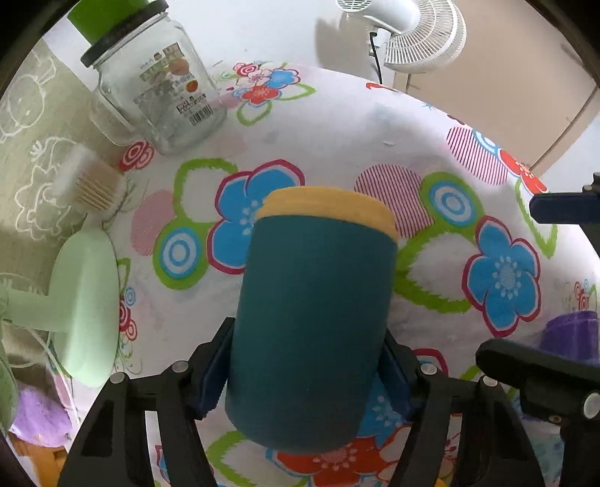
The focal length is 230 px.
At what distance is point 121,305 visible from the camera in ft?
0.49

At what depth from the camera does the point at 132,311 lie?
14.7 cm

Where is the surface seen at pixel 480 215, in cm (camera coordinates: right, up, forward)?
(12.6, 3.3, 12.5)

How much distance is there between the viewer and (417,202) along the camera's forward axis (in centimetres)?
13.4

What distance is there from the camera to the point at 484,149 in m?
0.14

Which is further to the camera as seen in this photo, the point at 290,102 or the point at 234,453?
the point at 290,102

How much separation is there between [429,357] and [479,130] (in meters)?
1.26

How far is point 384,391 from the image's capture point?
111mm

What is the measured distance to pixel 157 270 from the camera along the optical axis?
15.0cm

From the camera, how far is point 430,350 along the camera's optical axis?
0.11 meters

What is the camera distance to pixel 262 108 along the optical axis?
174 millimetres

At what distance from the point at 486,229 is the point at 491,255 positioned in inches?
0.75

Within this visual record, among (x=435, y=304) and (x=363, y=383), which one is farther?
(x=435, y=304)

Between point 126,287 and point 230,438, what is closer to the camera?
point 230,438

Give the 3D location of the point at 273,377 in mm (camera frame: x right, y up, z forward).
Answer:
(-10, -41, 73)

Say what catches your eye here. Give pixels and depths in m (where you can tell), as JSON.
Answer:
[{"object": "teal cup", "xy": [311, 318], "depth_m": 0.074}, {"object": "flowered tablecloth", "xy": [431, 262], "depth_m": 0.124}, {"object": "glass jar", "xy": [154, 97]}]

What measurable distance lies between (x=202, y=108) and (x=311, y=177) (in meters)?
0.11

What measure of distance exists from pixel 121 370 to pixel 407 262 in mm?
239
